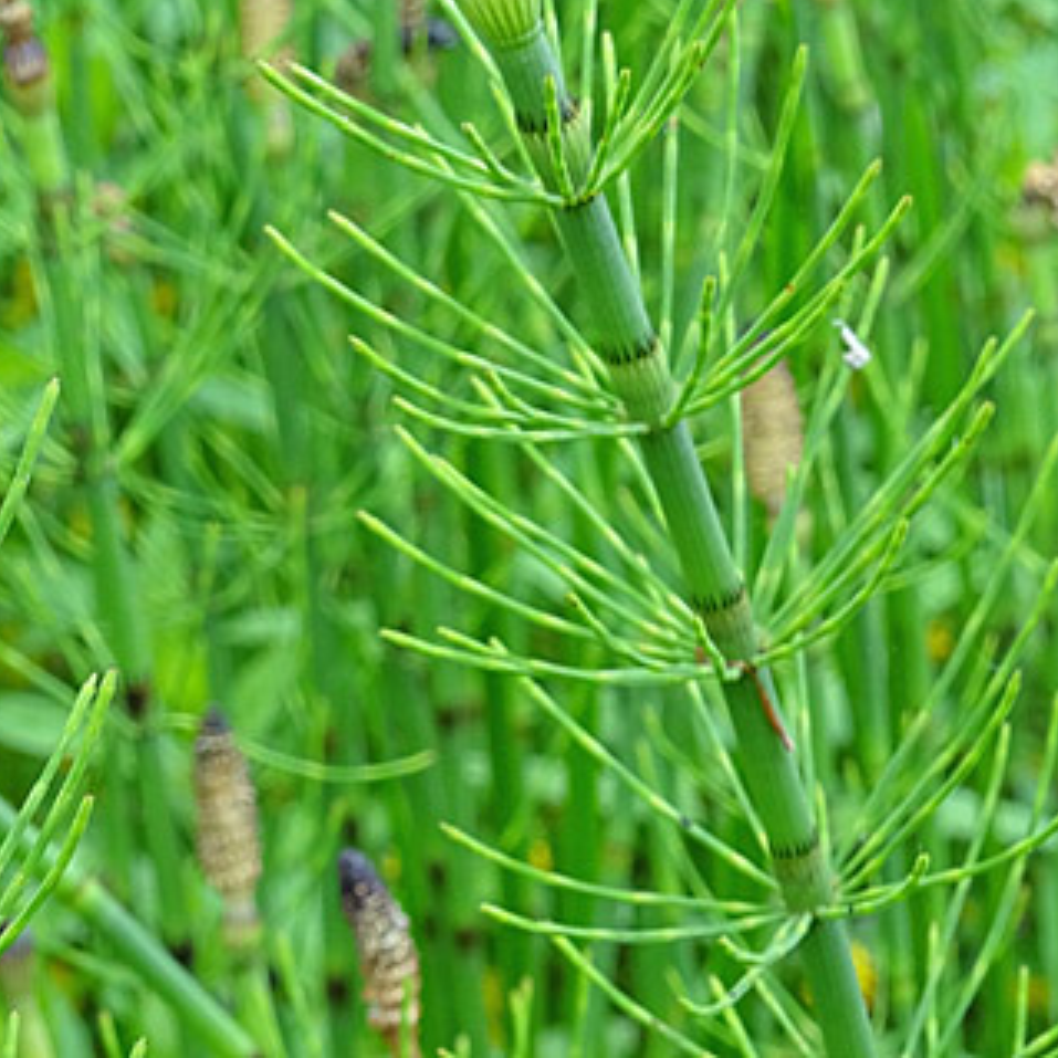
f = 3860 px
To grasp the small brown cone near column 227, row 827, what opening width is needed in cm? 0.6
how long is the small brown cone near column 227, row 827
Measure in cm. 2.4
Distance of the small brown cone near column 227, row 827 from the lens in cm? 37.8
